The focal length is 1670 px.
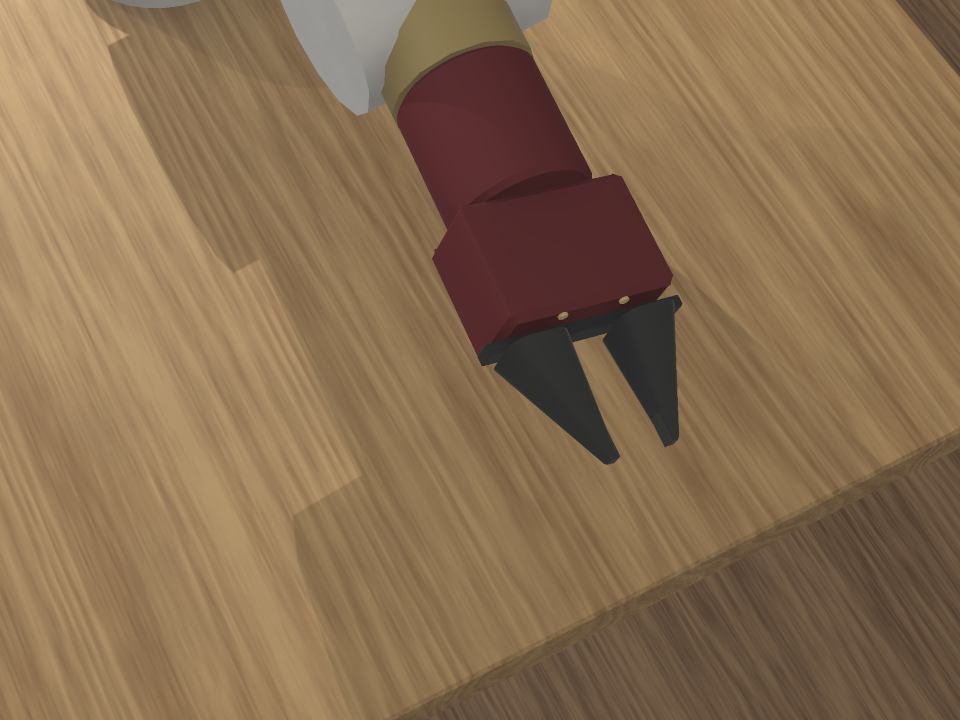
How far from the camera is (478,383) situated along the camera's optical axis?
918 mm

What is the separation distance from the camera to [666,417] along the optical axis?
0.766m

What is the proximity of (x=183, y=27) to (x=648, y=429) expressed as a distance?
0.397 meters

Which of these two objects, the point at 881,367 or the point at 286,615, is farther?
the point at 881,367

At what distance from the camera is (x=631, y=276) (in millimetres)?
777

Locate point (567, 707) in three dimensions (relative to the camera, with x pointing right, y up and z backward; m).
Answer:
(0.090, -0.359, -1.720)

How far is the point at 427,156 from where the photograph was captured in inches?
31.36

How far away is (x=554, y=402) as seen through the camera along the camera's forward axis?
75.2 centimetres

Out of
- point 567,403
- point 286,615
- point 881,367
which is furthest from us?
point 881,367

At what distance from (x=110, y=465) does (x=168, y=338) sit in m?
0.082

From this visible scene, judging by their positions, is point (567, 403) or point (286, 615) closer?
point (567, 403)

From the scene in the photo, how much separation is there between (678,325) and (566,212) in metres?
0.173

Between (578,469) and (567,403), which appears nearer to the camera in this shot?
(567,403)

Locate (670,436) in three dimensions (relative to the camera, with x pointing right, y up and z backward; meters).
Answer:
(0.087, -0.035, -0.765)

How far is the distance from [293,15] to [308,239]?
147 millimetres

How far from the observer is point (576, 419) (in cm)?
74.9

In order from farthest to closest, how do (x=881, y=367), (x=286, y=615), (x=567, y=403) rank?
(x=881, y=367), (x=286, y=615), (x=567, y=403)

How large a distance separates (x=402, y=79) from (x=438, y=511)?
230 mm

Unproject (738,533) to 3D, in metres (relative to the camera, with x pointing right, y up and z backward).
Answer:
(0.135, -0.091, -0.871)

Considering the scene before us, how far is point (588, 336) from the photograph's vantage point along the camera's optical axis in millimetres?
785

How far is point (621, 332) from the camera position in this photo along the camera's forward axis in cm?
78.1

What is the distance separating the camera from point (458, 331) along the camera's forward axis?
93.4cm

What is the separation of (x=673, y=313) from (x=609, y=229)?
0.050 m
